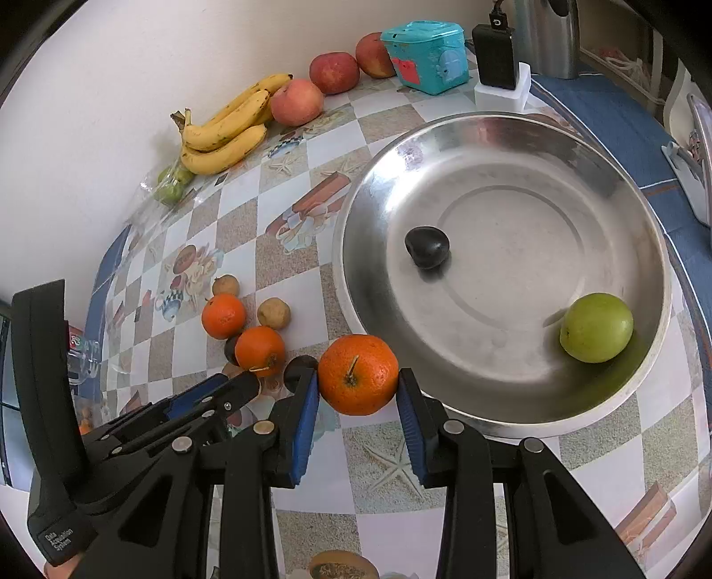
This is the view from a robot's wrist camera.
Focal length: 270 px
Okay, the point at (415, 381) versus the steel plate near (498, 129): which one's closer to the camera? point at (415, 381)
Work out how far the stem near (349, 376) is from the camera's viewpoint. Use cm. 10.9
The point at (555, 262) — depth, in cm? 14.7
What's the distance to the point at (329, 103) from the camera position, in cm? 31.2
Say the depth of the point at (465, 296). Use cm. 16.5
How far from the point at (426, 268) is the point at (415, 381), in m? 0.091
